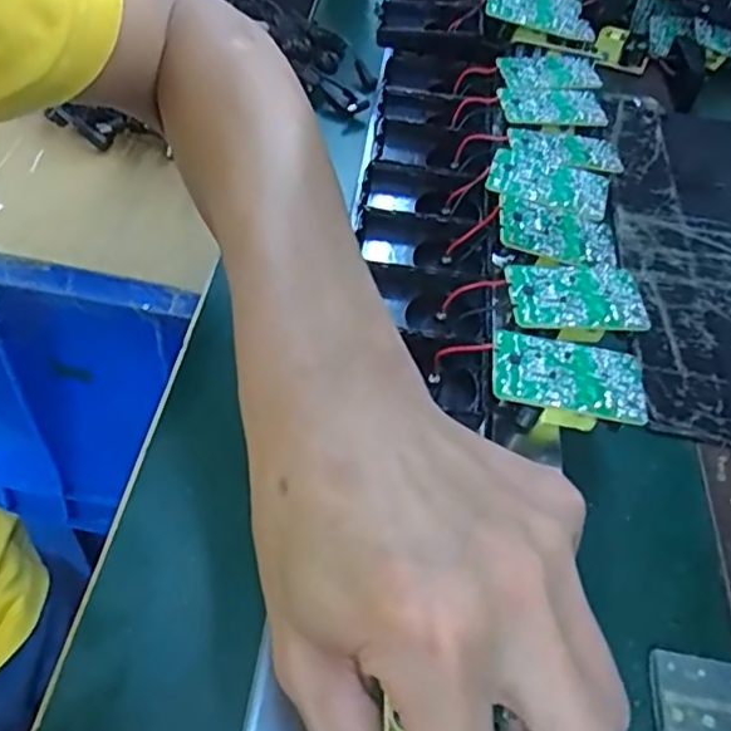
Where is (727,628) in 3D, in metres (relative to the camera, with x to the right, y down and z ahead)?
(0.167, 0.121, 0.330)

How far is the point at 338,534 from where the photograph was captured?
0.588 ft

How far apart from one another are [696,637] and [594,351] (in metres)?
0.138

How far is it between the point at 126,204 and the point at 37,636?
11.71 inches

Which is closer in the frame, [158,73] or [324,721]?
[324,721]

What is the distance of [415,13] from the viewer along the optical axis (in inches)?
19.61

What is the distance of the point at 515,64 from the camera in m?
0.468

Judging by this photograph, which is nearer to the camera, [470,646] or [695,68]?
[470,646]

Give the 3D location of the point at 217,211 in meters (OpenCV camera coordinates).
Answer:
(-0.060, -0.063, 0.287)

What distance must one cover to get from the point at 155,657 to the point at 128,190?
352 millimetres

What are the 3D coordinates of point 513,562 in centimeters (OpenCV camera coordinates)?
(3.6, 4.7, 17.1)

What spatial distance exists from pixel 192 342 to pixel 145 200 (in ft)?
0.539

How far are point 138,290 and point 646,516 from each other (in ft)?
1.090

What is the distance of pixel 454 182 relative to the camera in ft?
1.339

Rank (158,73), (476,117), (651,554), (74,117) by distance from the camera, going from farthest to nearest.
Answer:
1. (74,117)
2. (476,117)
3. (651,554)
4. (158,73)

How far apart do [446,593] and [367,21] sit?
2.259 ft

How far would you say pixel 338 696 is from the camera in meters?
0.189

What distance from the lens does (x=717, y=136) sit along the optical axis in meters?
0.608

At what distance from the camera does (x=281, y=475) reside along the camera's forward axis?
199 mm

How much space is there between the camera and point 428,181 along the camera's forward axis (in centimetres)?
41.5

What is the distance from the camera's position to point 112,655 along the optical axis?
302mm

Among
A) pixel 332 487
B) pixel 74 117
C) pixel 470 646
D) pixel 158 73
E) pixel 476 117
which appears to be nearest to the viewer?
pixel 470 646

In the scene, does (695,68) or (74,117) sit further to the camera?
(695,68)
